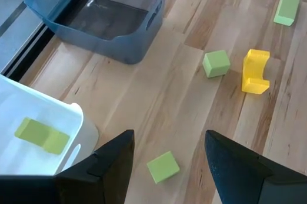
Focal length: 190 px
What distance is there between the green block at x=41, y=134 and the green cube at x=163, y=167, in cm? Approx. 18.1 cm.
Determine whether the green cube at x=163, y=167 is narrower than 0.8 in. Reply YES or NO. NO.
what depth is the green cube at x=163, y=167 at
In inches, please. Approx. 9.9 in.
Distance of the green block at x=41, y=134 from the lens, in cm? Approx. 27.3 cm.
